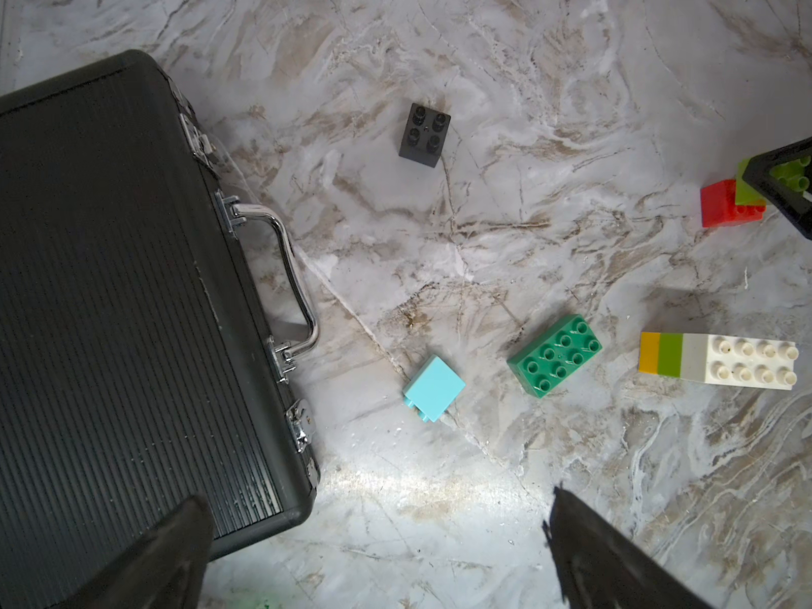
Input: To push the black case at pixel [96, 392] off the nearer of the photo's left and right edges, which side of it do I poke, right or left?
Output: right
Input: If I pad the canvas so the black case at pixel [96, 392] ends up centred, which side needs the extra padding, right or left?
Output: left
